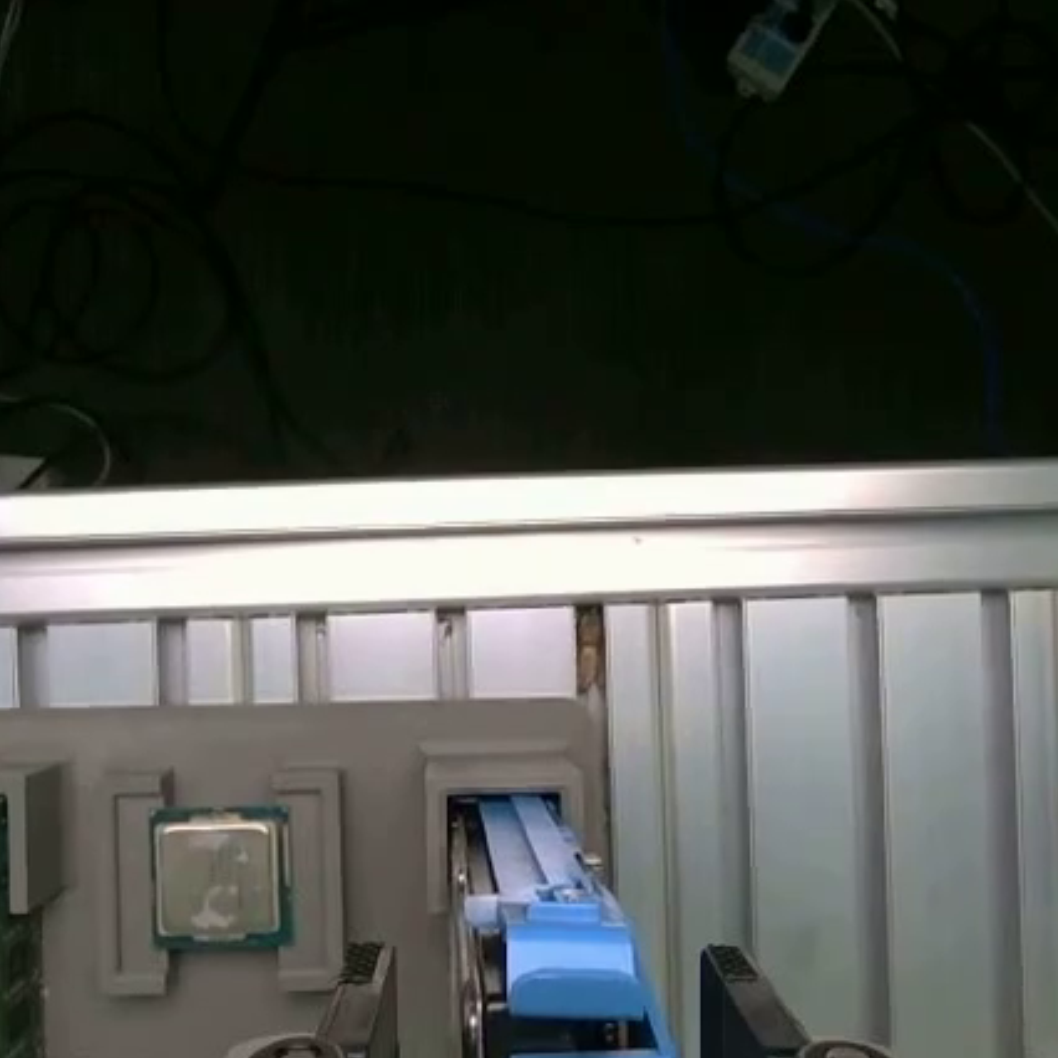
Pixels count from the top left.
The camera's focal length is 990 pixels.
Looking at the processor chip, how wide is it? Reply in plain English. -> That'd be about 3.6cm.
Which is farther away in this picture, the processor chip or the disk? Reply in plain English. -> The more distant is the processor chip.
What's the spatial distance between the disk at (560, 984) and the memory stick at (13, 984)? Reply in plain English. -> Roughly 19.1cm.
the depth at the grey fixture plate? Reply in plain English. -> Approximately 27.3cm.
